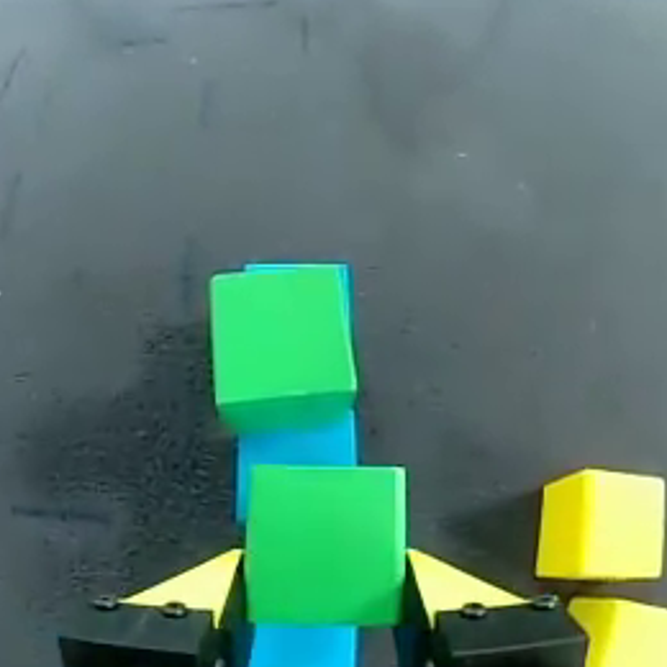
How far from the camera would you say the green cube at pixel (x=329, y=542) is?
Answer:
About 3.8 in.
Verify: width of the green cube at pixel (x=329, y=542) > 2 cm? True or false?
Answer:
true
